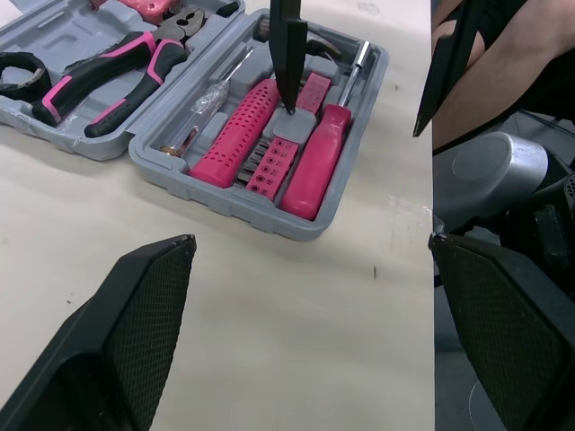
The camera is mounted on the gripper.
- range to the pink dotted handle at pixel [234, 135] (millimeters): 201
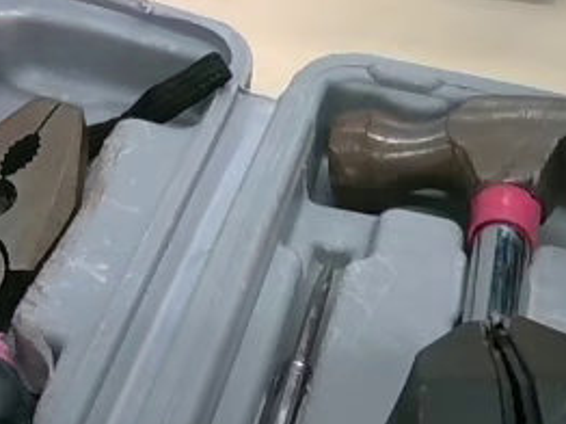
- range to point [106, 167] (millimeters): 154
